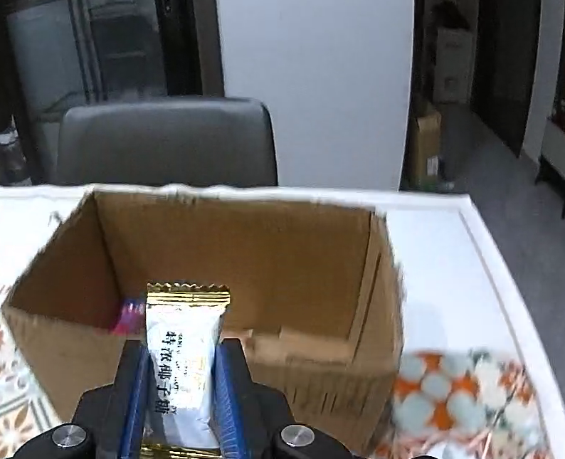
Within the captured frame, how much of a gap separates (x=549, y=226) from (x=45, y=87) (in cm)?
234.4

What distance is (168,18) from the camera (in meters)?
1.271

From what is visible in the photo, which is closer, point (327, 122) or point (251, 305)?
point (251, 305)

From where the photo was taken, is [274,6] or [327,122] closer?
[274,6]

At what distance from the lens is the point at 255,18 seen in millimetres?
1200

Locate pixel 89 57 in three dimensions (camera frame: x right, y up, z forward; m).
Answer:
(-0.660, 0.624, 1.365)

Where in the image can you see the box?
(316, 355)

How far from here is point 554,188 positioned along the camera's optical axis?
7.282 feet

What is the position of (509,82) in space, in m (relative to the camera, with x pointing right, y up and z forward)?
(1.607, 0.972, 2.603)

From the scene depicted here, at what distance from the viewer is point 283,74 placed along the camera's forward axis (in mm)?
1301

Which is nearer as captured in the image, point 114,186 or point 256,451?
point 256,451

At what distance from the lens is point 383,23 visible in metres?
1.202

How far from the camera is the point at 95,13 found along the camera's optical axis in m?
1.267

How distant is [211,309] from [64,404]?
0.224m

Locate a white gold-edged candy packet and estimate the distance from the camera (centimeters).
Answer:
(182, 363), 11.0 centimeters

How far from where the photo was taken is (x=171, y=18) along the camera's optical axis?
1.268 metres

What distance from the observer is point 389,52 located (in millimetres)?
1251

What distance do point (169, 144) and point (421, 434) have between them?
1.809 feet

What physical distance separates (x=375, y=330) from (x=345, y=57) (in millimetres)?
1147
